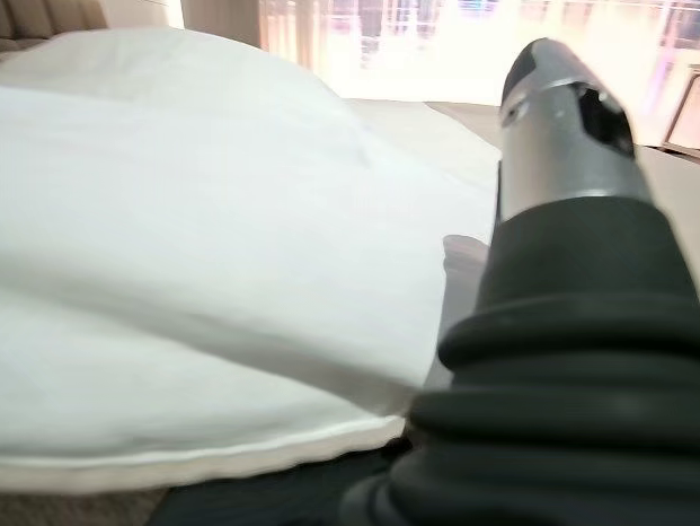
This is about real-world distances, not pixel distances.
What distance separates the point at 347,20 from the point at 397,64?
49.9cm

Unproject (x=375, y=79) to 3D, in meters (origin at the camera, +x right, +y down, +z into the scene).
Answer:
(0.216, -1.528, 2.903)

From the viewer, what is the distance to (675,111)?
108.11 inches

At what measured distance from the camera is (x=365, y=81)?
9.592 ft

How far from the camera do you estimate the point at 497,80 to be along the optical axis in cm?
281.3

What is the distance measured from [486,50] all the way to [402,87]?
0.66 m

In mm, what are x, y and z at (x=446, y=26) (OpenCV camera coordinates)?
(732, -1789, 2662)

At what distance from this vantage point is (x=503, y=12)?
101.60 inches

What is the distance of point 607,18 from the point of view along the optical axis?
2.52m

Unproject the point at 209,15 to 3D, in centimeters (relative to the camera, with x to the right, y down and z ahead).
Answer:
(-100.6, -177.1, 247.5)

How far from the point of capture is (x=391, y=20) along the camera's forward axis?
8.782ft

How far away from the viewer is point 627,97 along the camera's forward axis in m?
2.76

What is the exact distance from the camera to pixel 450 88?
113.32 inches

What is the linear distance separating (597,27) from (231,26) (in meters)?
2.68

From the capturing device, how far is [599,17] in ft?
8.29
